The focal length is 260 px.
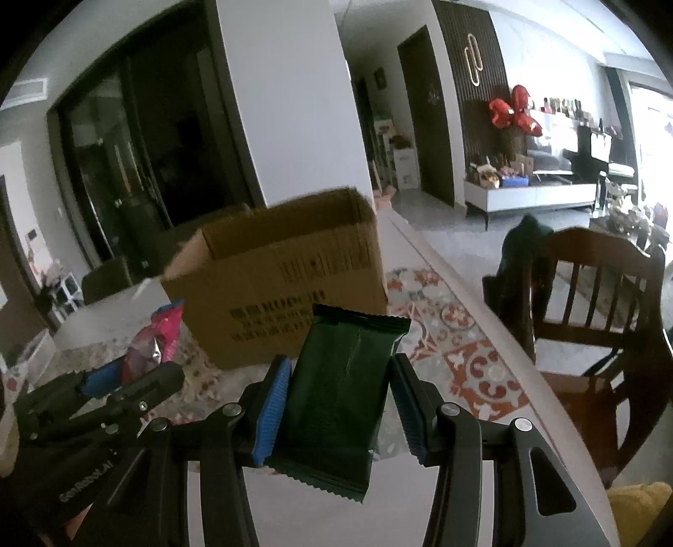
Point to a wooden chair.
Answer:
(597, 303)

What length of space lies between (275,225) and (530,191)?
2.45 meters

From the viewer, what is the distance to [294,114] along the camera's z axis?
1081 millimetres

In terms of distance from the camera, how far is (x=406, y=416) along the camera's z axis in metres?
0.08

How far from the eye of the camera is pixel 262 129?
3.605ft

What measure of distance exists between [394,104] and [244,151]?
3.08 metres

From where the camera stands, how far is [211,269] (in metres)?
0.22

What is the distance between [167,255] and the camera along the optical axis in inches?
27.58

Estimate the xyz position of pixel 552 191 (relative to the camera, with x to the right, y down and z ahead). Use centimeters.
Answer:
(209.9, -97.2, 178.9)

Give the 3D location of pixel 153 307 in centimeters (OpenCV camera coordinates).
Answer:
(-44.8, 4.3, 50.4)

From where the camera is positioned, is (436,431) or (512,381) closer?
(436,431)

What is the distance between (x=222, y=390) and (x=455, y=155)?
2.65 m

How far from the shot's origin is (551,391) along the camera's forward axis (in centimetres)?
18.0

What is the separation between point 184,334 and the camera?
0.39 m

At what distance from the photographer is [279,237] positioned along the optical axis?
35.7cm

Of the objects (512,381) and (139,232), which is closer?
(512,381)

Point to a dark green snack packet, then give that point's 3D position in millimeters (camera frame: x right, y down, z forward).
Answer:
[341,387], at (0, 43, 108)

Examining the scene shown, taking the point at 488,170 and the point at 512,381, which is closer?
the point at 512,381

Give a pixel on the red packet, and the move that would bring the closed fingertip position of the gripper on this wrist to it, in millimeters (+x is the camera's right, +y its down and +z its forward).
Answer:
(156, 341), offset (-111, -6, -5)

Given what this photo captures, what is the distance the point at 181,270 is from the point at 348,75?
1319mm
